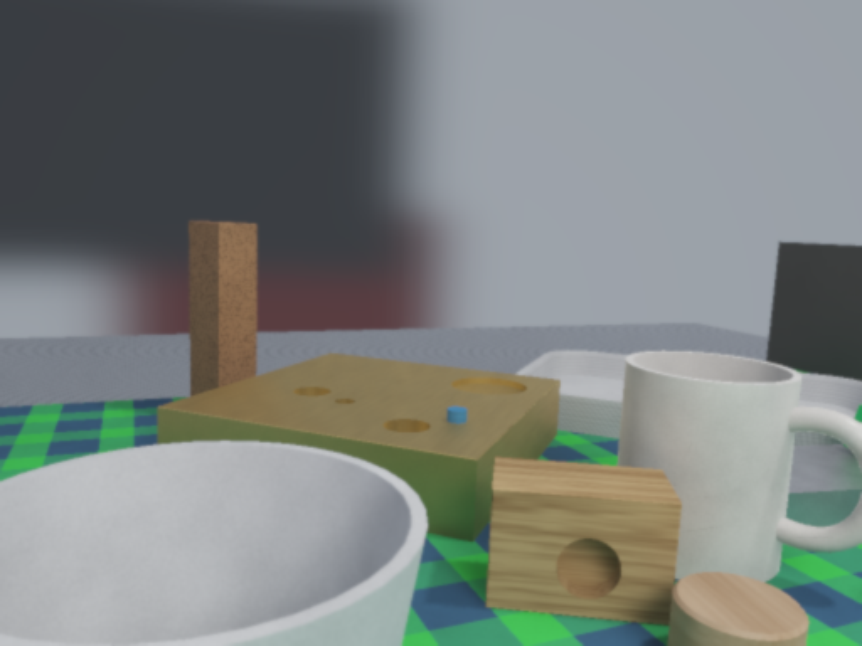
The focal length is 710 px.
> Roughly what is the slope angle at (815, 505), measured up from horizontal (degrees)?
90
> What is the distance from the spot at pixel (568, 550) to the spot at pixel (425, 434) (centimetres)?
9.9
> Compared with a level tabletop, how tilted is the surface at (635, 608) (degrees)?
90
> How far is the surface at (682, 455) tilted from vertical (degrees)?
0
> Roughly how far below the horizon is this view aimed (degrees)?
8
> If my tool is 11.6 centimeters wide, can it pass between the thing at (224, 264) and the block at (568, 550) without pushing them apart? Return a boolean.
true
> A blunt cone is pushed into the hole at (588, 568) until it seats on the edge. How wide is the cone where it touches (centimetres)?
2.3
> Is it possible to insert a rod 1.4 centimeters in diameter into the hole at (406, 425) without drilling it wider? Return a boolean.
true
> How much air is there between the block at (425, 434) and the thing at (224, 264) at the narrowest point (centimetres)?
2.3
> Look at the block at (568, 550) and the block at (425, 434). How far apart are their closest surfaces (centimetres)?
2.0
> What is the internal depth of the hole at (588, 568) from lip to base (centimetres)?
0.9
